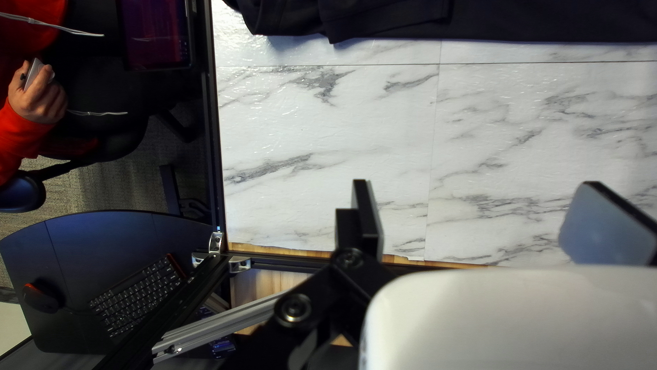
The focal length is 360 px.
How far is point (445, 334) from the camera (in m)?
0.07
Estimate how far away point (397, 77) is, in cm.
47.5
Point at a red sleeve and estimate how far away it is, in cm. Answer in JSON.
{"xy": [21, 137], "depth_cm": 73.3}
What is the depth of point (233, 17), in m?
0.49
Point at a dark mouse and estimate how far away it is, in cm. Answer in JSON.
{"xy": [40, 298], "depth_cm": 92.3}
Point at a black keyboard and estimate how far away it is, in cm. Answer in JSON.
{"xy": [137, 288], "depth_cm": 85.7}
